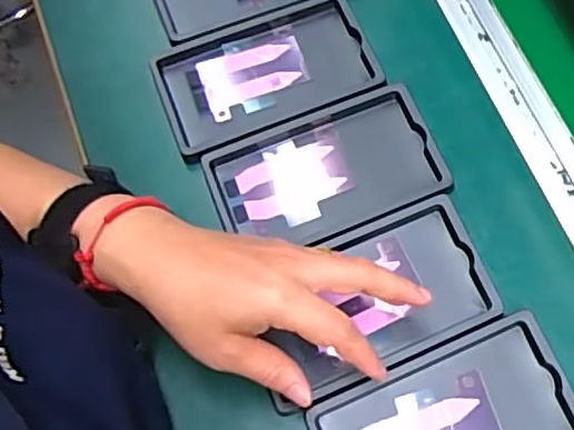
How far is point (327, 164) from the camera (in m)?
0.500
